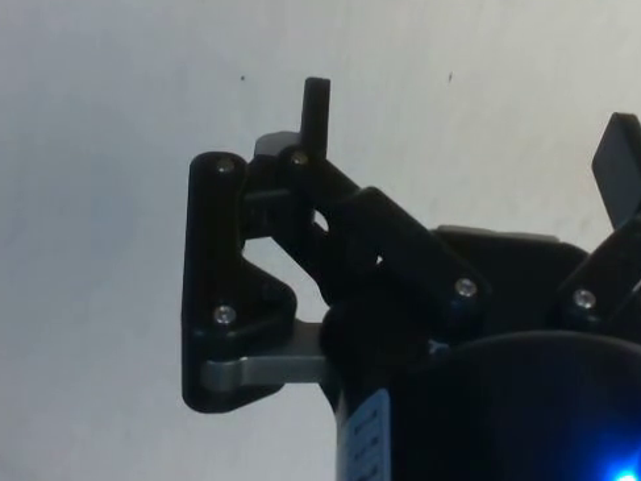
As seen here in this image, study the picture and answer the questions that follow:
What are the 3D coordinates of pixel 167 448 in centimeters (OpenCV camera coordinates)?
(-11.2, 15.3, 59.7)

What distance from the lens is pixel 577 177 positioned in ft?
1.560

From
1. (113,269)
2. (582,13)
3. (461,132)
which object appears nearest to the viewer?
(582,13)

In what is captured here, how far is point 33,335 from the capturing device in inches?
21.33

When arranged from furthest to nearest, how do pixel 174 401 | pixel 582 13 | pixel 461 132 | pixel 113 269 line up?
pixel 174 401, pixel 113 269, pixel 461 132, pixel 582 13

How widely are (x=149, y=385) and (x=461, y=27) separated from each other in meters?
0.321

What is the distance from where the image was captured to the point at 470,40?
1.417 feet

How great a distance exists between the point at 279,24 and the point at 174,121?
84 millimetres

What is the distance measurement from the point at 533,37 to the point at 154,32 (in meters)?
0.204

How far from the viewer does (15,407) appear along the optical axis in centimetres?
57.6

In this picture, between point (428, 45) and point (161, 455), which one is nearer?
point (428, 45)

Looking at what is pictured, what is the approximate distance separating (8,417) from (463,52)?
0.403 metres

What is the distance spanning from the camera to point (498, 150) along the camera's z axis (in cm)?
46.7

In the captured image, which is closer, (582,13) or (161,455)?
(582,13)

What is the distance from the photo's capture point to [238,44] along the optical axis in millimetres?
435

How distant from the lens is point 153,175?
18.80 inches

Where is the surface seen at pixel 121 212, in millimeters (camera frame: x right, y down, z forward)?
(-121, -17, 491)

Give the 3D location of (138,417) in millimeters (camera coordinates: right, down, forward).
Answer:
(-130, 126, 581)

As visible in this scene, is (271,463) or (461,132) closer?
(461,132)

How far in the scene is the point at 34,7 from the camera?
42.7 centimetres

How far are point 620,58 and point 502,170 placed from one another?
89 millimetres

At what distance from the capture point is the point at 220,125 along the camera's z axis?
0.460 m

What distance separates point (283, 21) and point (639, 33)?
19.2 cm
